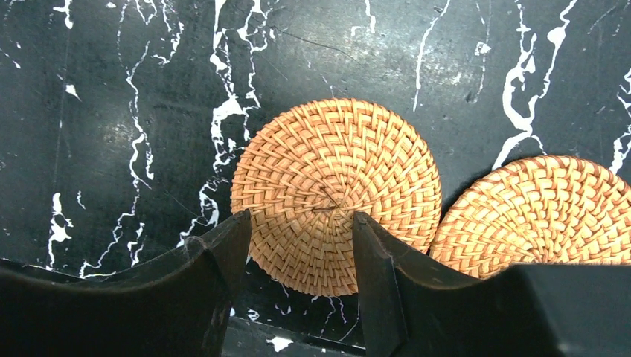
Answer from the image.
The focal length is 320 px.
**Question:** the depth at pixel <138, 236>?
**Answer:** around 165 mm

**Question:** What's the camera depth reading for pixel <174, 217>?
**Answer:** around 162 mm

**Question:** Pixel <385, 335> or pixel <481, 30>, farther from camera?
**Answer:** pixel <481, 30>

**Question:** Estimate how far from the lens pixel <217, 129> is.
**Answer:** around 151 mm

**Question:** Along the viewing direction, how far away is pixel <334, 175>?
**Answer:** around 139 mm

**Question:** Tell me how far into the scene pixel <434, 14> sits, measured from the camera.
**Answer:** around 138 mm

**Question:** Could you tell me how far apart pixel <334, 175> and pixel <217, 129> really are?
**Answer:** around 59 mm

